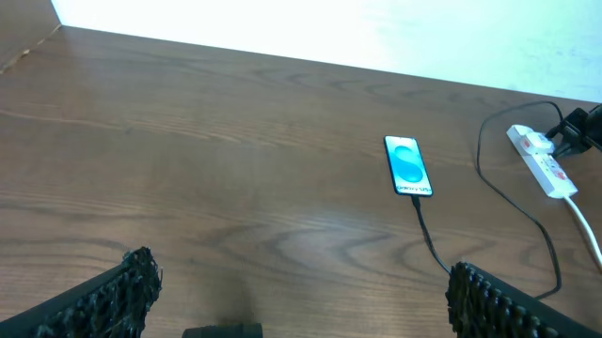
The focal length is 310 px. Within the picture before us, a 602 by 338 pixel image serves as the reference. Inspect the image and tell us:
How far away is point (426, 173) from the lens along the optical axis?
0.620 m

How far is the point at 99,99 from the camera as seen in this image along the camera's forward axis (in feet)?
2.056

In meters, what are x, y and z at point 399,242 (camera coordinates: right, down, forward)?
(0.161, 0.123, 0.510)

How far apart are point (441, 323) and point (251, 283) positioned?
0.278m

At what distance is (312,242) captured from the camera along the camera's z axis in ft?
1.599

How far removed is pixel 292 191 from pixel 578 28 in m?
0.884

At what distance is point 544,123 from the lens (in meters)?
0.819

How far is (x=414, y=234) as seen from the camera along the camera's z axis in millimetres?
526

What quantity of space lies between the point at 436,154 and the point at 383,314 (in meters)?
0.380

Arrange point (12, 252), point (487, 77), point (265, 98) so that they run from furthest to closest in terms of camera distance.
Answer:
1. point (487, 77)
2. point (265, 98)
3. point (12, 252)

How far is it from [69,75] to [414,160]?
0.766 meters

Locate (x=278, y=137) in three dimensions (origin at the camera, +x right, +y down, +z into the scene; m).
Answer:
(-0.050, -0.066, 0.631)

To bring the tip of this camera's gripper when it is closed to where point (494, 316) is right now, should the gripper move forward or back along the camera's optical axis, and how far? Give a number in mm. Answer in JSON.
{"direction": "back", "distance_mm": 21}

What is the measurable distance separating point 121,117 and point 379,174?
522 millimetres

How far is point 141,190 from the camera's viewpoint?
0.503 metres

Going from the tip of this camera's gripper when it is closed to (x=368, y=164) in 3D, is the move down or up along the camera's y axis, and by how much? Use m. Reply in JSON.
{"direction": "up", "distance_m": 0.043}

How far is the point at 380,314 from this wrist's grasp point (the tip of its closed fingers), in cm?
39.3

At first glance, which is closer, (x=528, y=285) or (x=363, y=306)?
(x=363, y=306)

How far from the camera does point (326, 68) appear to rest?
2.734 feet

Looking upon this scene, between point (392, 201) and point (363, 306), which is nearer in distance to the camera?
point (363, 306)

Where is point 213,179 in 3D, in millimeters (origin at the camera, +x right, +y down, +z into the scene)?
(-157, 18, 538)

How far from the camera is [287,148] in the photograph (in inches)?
24.12

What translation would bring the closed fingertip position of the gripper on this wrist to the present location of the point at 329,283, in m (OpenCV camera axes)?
(0.040, 0.134, 0.354)

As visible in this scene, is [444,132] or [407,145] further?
[444,132]

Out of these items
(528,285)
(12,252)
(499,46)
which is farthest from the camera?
(499,46)

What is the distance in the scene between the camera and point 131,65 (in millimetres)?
716

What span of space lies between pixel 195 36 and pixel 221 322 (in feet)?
2.305
